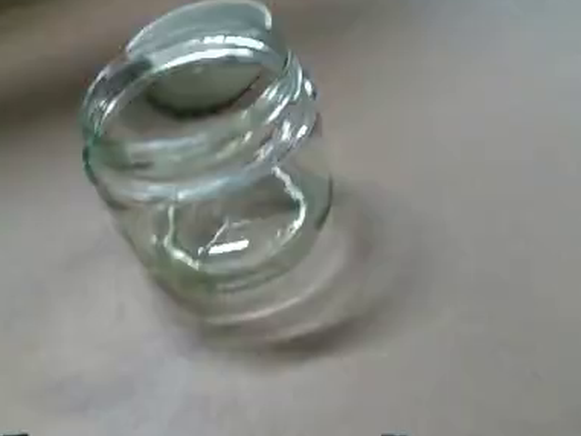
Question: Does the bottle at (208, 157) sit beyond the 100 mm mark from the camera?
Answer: yes

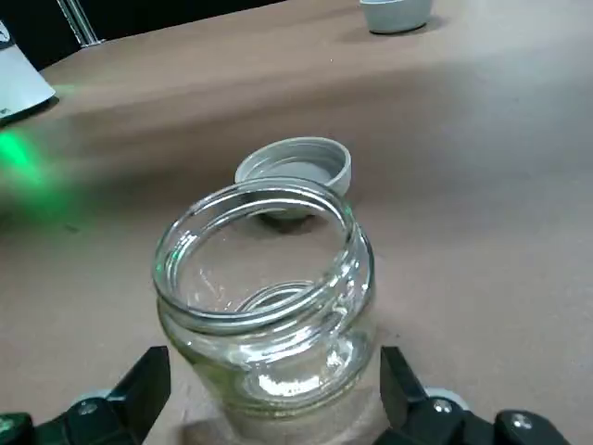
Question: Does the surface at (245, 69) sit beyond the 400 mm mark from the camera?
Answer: yes

